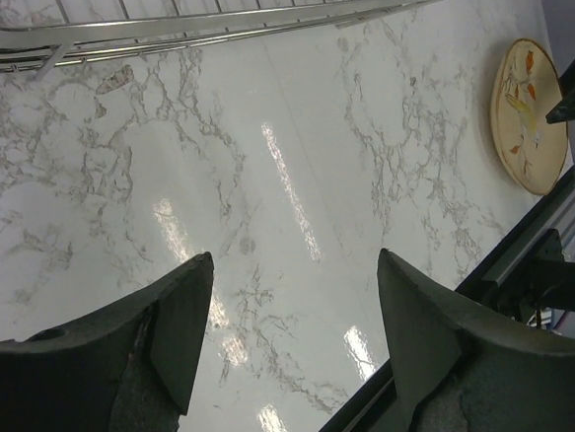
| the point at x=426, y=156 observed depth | 39.9 cm. |
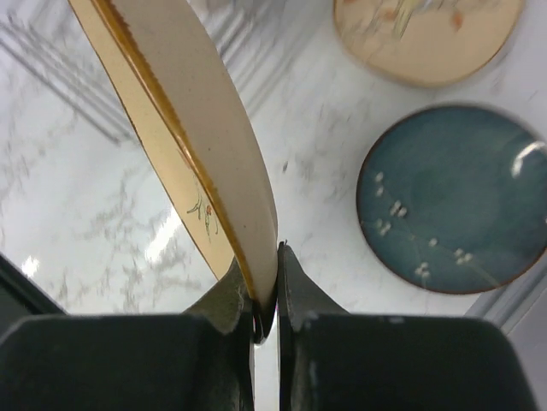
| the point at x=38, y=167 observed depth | 49.7 cm. |
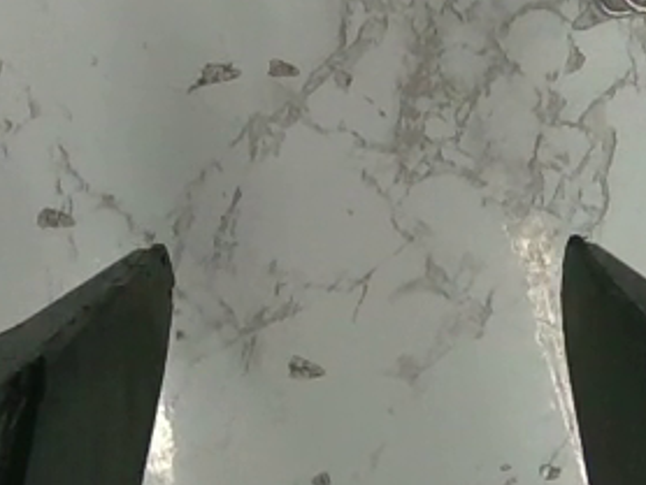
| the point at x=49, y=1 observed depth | 26.7 cm. |
